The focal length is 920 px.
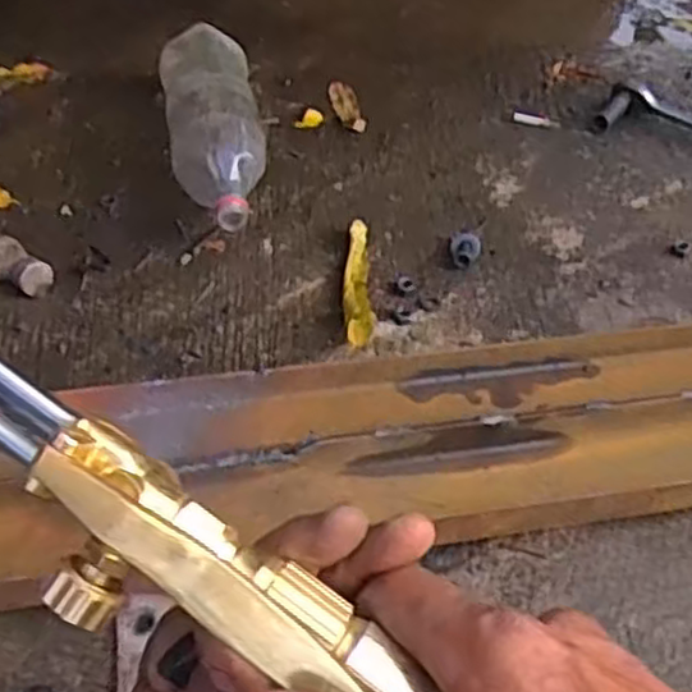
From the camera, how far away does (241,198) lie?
2.694 ft

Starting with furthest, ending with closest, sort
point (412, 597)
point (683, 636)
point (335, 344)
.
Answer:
point (335, 344)
point (683, 636)
point (412, 597)

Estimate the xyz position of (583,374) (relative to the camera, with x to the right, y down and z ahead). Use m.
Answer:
(0.193, 0.023, 0.745)

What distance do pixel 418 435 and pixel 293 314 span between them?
192mm

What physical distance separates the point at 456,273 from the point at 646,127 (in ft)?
1.075

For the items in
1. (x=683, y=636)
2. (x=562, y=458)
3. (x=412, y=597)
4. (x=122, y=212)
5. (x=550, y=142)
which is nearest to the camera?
(x=412, y=597)

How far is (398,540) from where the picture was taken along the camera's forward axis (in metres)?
0.264

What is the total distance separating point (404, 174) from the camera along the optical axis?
93.6 centimetres

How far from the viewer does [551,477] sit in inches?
27.16

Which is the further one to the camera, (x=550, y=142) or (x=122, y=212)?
(x=550, y=142)

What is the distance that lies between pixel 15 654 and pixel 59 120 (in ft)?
1.878

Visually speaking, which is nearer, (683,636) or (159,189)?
(683,636)

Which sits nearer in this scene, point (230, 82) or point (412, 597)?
point (412, 597)

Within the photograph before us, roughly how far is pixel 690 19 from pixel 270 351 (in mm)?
792

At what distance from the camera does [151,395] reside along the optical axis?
69.5 cm

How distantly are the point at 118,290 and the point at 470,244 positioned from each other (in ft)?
1.045

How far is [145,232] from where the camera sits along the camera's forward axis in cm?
85.7

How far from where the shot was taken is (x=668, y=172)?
0.953 meters

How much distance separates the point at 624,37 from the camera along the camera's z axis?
1.157 metres

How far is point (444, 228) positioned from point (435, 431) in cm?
27.8

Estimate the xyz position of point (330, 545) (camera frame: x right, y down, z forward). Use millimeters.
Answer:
(-4, 57, 263)

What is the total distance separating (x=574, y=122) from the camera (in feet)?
3.296

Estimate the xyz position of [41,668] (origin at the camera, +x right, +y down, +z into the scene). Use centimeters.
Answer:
(-19.2, 20.4, 58.6)
